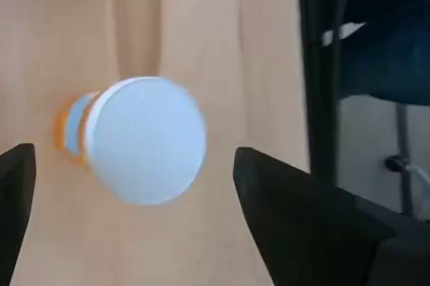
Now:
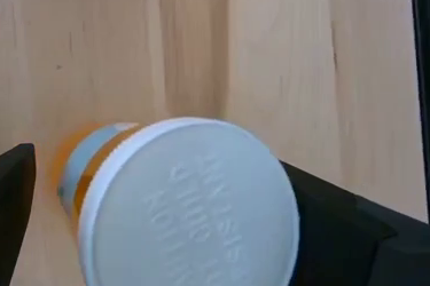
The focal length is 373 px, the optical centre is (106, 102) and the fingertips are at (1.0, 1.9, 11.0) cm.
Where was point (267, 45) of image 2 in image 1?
[190, 28]
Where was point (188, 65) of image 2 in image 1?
[133, 44]
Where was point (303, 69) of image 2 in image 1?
[216, 45]
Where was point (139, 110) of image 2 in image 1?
[98, 78]
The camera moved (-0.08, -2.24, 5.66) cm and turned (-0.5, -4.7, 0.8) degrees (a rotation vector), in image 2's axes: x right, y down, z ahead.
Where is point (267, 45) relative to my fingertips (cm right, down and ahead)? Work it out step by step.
In image 1: (190, 28)
Lens distortion: small
Corrected for the turn = (190, 28) rotated by (0.5, 4.7, -0.8) degrees = (222, 22)
Parallax in x = 222 - 267 = -45 px
Pixels from centre = 222 - 106 = 116 px
Depth = (focal length * move right - pixels from centre * move ahead) / parallax = (373 * (-0.08) - 116 * 5.66) / (-45) = (-29.84 - 656.56) / (-45) = -686.4 / (-45) = 15.3 cm
Right of the camera = (x - centre x) * depth / focal length = (267 - 106) * 15.3 / 373 = 6.6 cm
Down from the camera = (y - centre y) * depth / focal length = (45 - 102) * 15.3 / 373 = -2.3 cm
From the fingertips = (right, down, depth) - fingertips = (6.6, -2.3, 15.3) - (1.0, 1.9, 11.0) = (5.6, -4.2, 4.3) cm
Would closing now pinch that exact spot? no
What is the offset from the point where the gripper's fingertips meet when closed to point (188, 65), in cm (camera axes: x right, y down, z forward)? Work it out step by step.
In image 1: (133, 44)
Lens distortion: small
Corrected for the turn = (133, 44) rotated by (0.5, 4.7, -0.8) degrees = (163, 40)
Parallax in x = 163 - 188 = -25 px
Pixels from centre = 163 - 106 = 57 px
Depth = (focal length * move right - pixels from centre * move ahead) / parallax = (373 * (-0.08) - 57 * 5.66) / (-25) = (-29.84 - 322.62) / (-25) = -352.46 / (-25) = 14.1 cm
Right of the camera = (x - centre x) * depth / focal length = (188 - 106) * 14.1 / 373 = 3.1 cm
Down from the camera = (y - centre y) * depth / focal length = (65 - 102) * 14.1 / 373 = -1.4 cm
From the fingertips = (right, down, depth) - fingertips = (3.1, -1.4, 14.1) - (1.0, 1.9, 11.0) = (2.1, -3.3, 3.1) cm
Would closing now pinch that exact spot? no
